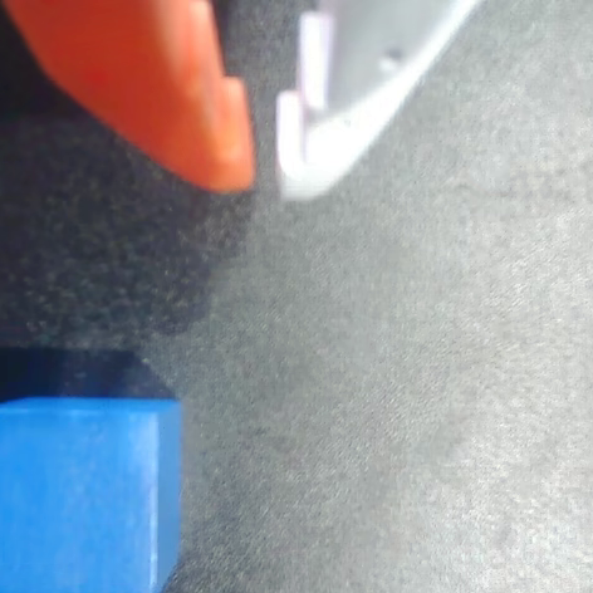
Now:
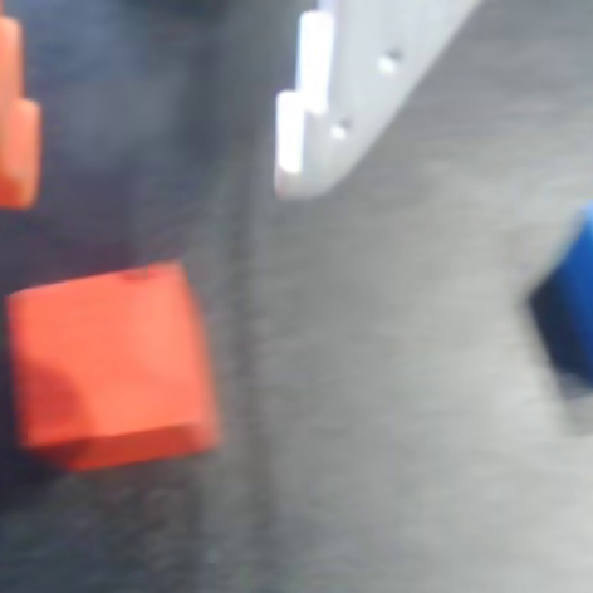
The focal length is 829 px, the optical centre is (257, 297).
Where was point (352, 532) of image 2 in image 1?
out of view
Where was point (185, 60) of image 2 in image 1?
out of view
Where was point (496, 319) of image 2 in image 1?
hidden
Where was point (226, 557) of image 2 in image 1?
out of view
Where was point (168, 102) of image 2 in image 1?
out of view
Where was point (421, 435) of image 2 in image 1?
out of view
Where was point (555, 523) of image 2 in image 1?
out of view
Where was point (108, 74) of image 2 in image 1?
out of view
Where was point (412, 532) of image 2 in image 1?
out of view
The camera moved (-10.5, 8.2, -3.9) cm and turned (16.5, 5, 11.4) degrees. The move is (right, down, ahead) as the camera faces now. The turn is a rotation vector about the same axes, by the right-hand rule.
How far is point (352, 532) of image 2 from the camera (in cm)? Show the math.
Same point in image 1: out of view, so can't triangulate
Depth ≈ 16.3 cm
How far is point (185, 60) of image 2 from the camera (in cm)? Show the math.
Same point in image 1: out of view, so can't triangulate
Depth ≈ 21.5 cm
